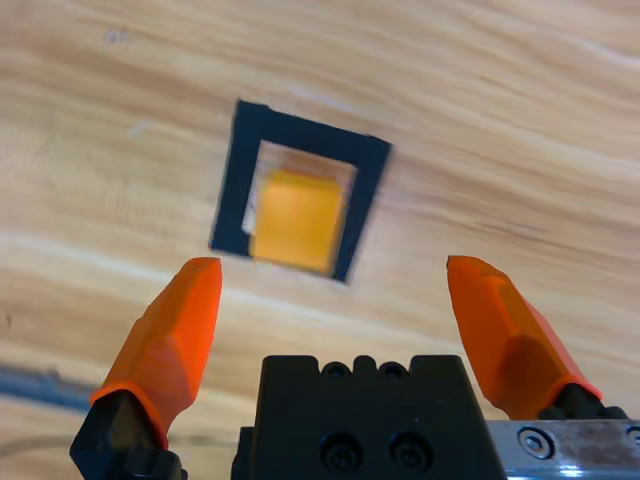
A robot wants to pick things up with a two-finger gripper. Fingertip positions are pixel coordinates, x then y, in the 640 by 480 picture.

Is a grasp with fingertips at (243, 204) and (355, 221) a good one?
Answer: Yes

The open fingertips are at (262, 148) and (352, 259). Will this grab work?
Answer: Yes

